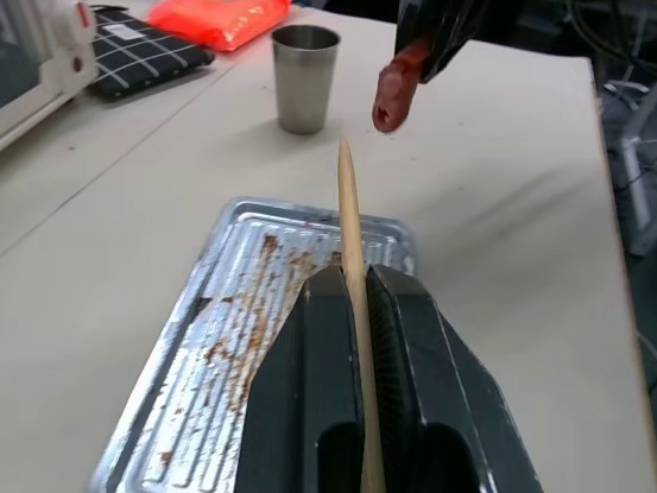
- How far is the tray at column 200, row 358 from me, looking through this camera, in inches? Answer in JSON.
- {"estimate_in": 9.7}
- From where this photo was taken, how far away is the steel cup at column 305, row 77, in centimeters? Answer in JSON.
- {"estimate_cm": 41.5}
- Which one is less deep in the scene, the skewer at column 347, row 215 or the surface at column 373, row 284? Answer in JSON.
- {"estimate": "surface at column 373, row 284"}
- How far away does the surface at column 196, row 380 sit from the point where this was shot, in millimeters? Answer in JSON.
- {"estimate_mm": 237}
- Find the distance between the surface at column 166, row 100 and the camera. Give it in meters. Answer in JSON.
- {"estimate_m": 0.477}
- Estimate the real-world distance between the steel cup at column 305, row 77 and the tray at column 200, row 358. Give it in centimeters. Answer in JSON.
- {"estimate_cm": 27.2}
